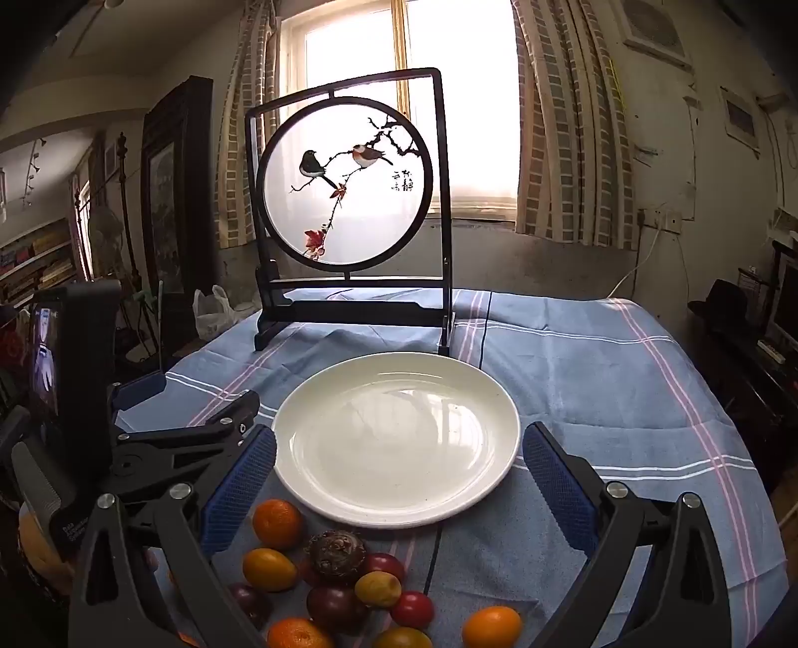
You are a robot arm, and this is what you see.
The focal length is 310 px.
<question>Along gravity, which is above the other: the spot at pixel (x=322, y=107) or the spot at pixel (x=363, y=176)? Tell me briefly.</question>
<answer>The one that's higher is the spot at pixel (x=322, y=107).</answer>
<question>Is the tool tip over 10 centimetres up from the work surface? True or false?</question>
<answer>True</answer>
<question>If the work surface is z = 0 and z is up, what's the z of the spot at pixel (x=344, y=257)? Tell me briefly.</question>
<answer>Relative to the work surface, the height of the spot at pixel (x=344, y=257) is 13.5 centimetres.</answer>
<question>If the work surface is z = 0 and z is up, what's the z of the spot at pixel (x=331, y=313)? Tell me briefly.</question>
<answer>Measured up from the work surface, the spot at pixel (x=331, y=313) is at 3.5 centimetres.</answer>
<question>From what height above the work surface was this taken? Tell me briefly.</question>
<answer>The camera is 24.1 centimetres above the work surface.</answer>
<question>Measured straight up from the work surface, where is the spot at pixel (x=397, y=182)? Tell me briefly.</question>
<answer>Relative to the work surface, the height of the spot at pixel (x=397, y=182) is 25.2 centimetres.</answer>
